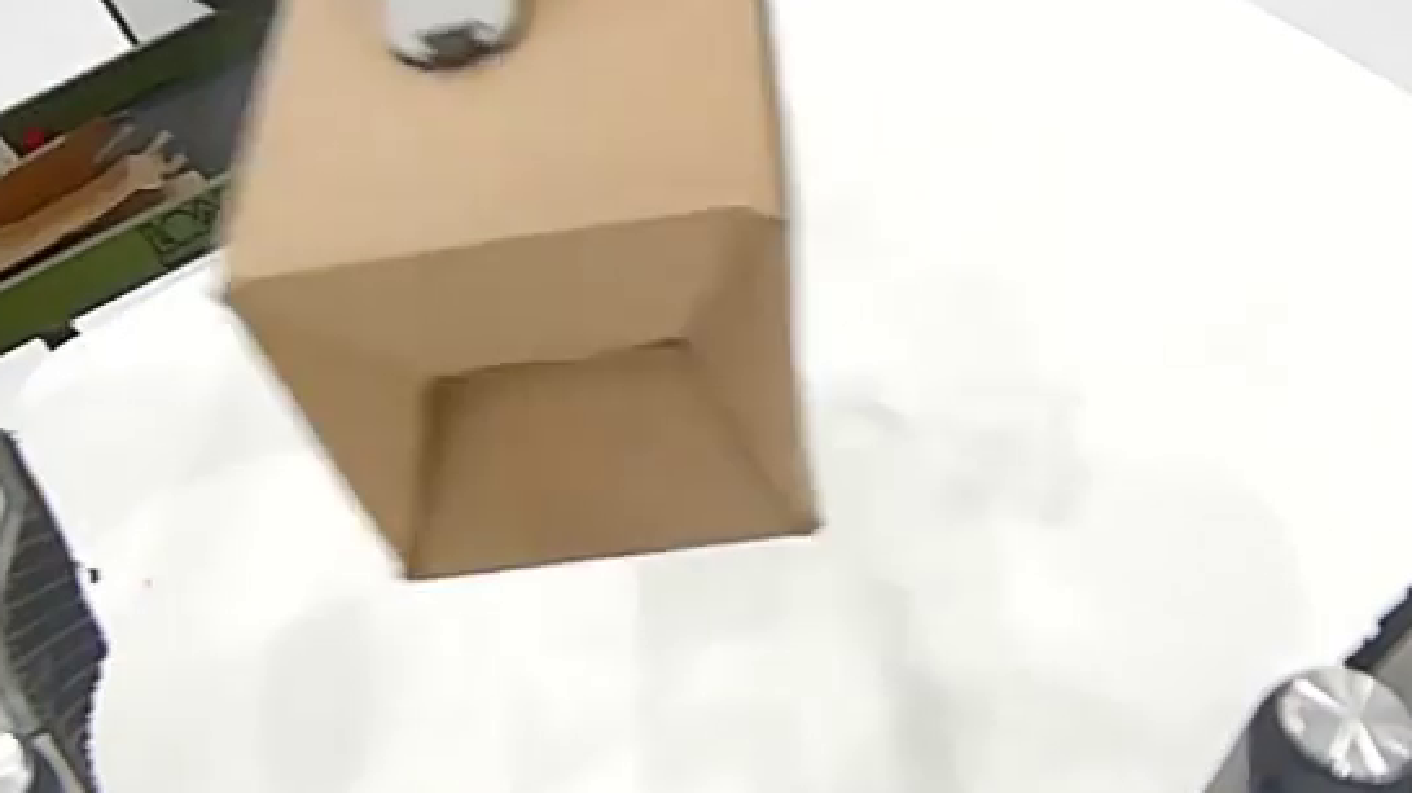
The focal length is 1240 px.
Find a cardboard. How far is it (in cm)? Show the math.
Pixel: (511, 278)
Edges: (227, 275), (786, 212)
Size in pixels = sqrt((786 - 227)**2 + (275 - 212)**2) = 563 px
Actual size ~ 7.8 cm
Depth = focal length * actual size / size in pixels = 1240 * 7.8 / 563 = 17.2 cm
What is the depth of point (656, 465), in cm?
21.5
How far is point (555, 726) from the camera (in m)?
0.40
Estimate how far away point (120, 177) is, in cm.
100.7
